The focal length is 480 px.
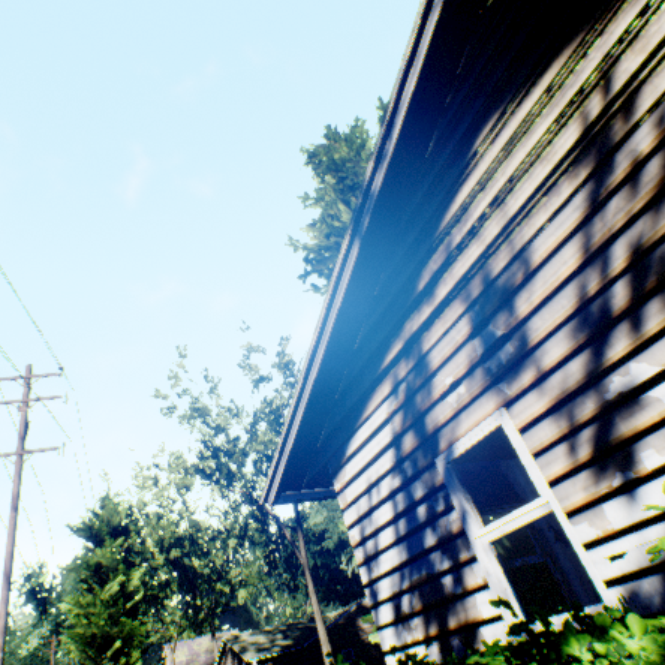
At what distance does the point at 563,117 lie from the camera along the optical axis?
154 inches

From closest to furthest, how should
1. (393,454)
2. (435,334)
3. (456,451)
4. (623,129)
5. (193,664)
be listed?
(623,129) → (456,451) → (435,334) → (393,454) → (193,664)

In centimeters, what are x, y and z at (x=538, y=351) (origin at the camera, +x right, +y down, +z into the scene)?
(162, 15, 403)

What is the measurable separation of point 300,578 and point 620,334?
58407 mm

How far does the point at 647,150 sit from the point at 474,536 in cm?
334

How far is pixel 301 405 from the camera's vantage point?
6495 millimetres

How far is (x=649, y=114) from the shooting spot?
11.1 feet

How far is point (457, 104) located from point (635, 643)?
4618 mm

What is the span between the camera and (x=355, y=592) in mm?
52081

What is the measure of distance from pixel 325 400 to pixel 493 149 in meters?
3.75

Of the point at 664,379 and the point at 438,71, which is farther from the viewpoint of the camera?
the point at 438,71

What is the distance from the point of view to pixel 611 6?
143 inches

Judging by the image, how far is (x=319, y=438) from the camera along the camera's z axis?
7.08 meters

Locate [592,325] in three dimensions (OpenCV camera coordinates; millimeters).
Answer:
(1836, -49, 3658)

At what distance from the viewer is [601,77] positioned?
367 centimetres

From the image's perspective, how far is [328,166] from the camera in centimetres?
1751

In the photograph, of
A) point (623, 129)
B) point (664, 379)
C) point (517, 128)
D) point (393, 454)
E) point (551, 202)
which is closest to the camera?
point (664, 379)

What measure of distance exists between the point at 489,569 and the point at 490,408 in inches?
55.3

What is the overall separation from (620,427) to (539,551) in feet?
16.0

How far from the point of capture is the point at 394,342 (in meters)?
5.64

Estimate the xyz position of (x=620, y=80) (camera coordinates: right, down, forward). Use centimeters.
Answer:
(197, -175, 355)

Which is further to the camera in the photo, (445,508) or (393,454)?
(393,454)

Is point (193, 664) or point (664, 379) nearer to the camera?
point (664, 379)
